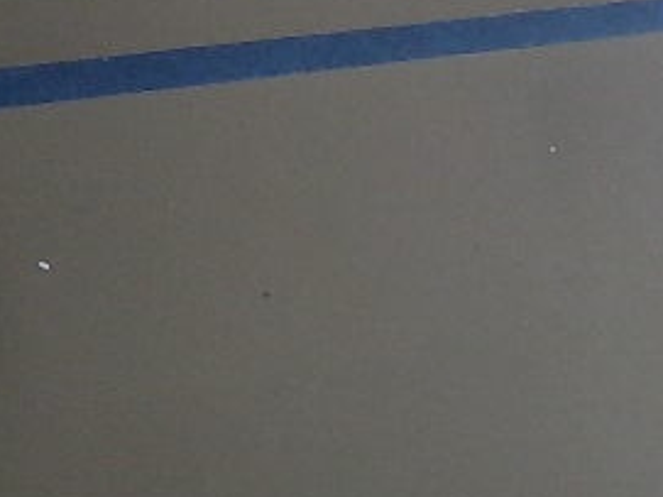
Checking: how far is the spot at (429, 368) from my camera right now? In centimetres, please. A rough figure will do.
30 centimetres
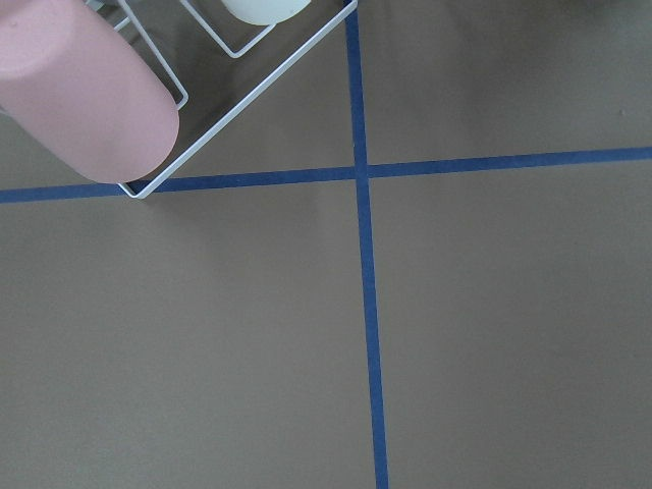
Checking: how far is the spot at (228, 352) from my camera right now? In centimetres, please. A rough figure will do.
37 centimetres
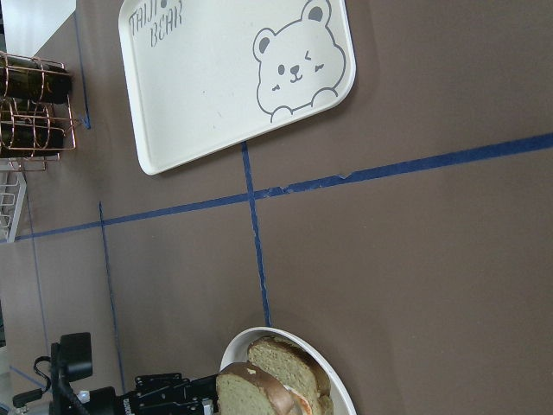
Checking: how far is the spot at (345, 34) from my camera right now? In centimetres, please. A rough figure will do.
37 centimetres
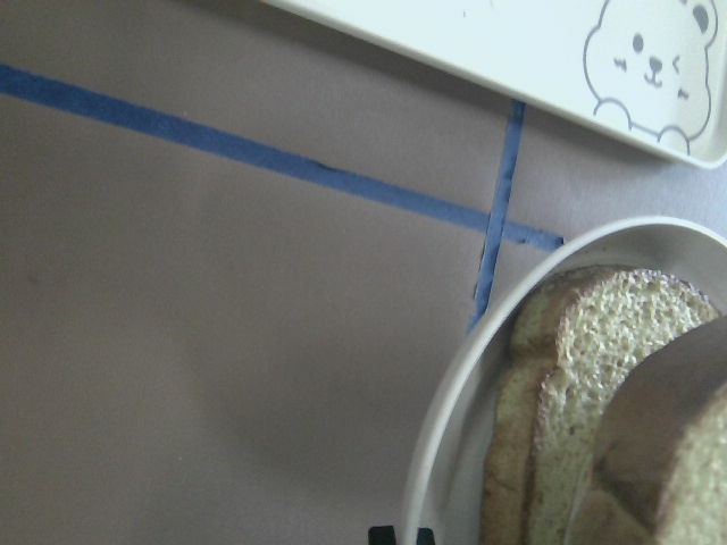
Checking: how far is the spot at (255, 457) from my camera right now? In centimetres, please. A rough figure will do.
23 centimetres
